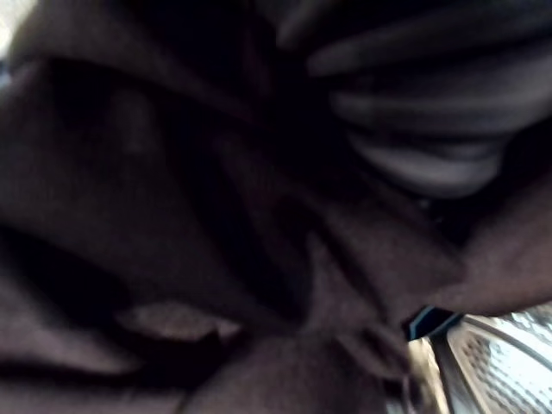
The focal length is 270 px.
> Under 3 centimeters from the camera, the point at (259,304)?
No
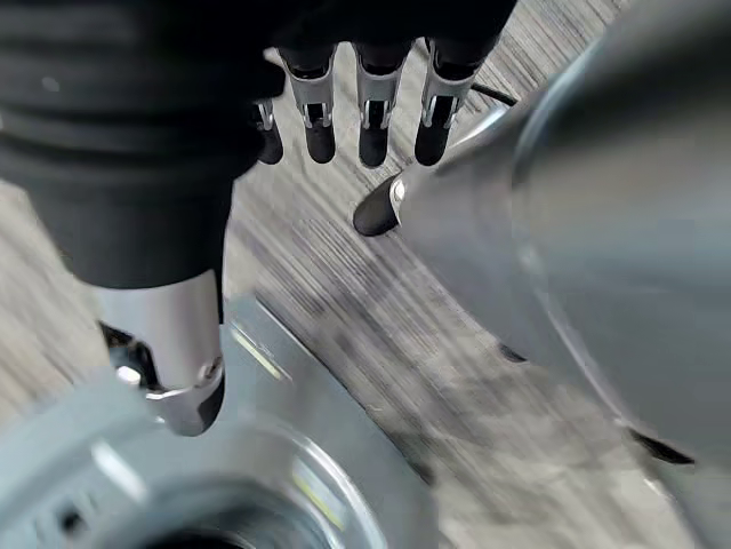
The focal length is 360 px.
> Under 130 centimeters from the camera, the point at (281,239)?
Yes
